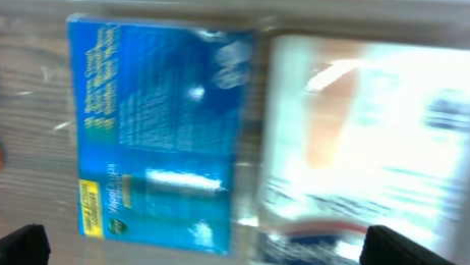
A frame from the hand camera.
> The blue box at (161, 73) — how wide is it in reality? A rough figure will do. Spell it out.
seven centimetres
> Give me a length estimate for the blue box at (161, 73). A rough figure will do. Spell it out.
eleven centimetres
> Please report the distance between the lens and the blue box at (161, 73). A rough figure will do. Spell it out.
fifteen centimetres
